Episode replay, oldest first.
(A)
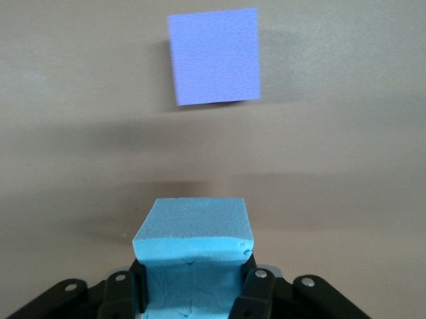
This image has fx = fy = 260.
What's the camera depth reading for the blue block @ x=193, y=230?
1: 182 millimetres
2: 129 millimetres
2
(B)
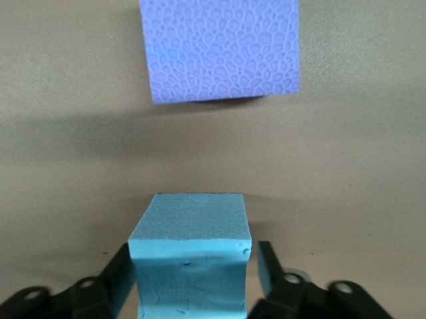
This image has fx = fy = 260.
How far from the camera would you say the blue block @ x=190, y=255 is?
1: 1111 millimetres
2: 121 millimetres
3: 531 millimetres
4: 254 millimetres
2
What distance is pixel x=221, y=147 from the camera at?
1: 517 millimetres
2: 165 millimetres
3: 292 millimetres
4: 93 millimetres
2
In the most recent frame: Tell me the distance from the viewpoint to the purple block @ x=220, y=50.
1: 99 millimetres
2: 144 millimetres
1
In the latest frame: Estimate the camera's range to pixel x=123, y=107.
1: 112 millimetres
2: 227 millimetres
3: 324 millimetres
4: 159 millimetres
4
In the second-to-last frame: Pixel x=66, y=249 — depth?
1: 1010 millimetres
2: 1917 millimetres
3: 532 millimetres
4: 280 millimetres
4
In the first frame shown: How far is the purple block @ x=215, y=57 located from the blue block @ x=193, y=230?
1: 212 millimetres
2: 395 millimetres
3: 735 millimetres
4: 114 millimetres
4
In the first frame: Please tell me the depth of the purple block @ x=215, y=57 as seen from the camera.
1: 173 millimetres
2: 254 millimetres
1
